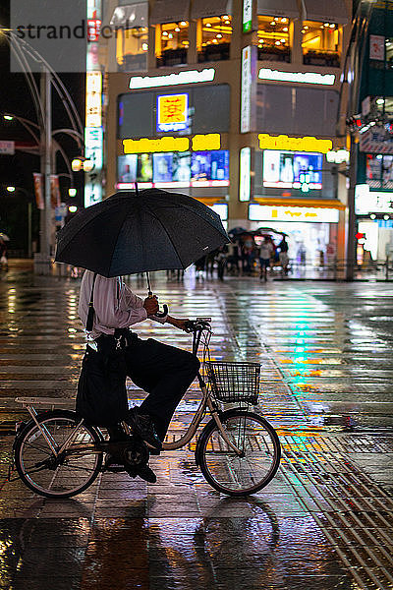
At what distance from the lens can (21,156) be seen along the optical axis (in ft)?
262

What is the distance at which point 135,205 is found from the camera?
582cm

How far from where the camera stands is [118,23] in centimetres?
5850

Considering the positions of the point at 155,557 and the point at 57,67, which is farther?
the point at 57,67

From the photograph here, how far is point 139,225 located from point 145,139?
51.5 metres

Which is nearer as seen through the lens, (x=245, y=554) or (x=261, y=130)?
(x=245, y=554)

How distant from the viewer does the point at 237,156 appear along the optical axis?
175 ft

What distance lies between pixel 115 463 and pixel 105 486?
49 centimetres

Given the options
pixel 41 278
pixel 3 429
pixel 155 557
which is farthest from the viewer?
pixel 41 278

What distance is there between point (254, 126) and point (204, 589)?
4913cm

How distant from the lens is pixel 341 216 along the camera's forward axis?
54250 mm

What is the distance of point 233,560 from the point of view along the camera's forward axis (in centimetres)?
473

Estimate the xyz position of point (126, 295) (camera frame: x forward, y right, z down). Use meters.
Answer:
(5.88, -0.51, 0.00)

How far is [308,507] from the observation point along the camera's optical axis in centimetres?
570

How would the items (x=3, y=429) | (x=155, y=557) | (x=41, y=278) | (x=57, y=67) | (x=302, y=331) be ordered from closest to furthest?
(x=155, y=557), (x=3, y=429), (x=302, y=331), (x=41, y=278), (x=57, y=67)

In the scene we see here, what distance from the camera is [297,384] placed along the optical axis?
10.6 metres

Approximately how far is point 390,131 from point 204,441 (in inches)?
1204

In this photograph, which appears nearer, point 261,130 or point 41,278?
point 41,278

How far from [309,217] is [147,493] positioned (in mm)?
48512

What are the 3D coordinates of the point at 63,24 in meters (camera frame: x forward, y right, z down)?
(50.50, -8.26, -16.80)

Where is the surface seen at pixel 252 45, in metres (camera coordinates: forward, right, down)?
(51.53, 3.58, -15.77)

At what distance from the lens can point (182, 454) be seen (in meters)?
7.17

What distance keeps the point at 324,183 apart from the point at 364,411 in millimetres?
46395
